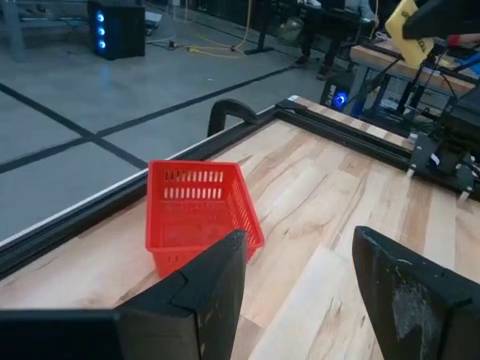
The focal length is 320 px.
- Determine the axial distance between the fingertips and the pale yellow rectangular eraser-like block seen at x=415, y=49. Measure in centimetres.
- 17.1 cm
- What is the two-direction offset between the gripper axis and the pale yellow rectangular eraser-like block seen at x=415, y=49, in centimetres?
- right: 9.8 cm, then up: 6.8 cm
